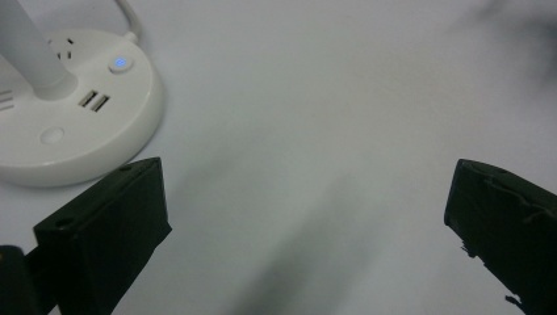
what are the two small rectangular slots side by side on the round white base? USB ports
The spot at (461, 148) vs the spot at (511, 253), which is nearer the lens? When the spot at (461, 148) and the spot at (511, 253) are compared by distance to the camera, the closer is the spot at (511, 253).
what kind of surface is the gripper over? a plain, pale, smooth surface
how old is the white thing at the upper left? can't tell from the photo
